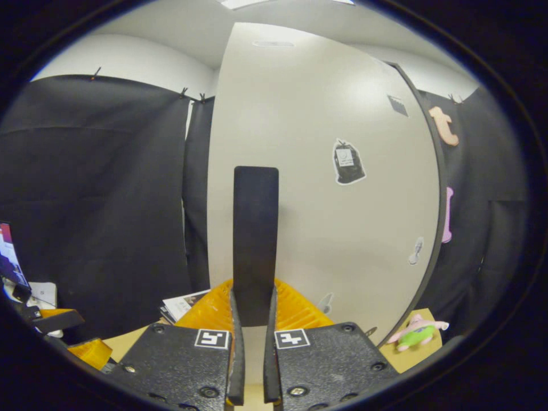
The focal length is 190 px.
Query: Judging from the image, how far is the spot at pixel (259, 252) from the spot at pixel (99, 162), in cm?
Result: About 82.5 cm, straight-line.
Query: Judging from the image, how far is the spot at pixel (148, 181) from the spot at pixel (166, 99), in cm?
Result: About 52.0 cm, straight-line.
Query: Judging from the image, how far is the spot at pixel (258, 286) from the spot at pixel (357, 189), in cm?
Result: About 14.1 cm, straight-line.
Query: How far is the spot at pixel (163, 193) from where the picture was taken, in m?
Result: Approximately 0.714 m.
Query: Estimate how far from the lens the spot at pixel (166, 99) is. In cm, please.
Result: Approximately 68.9 cm.
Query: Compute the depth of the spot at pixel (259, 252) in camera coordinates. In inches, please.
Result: The depth is 4.9 in.
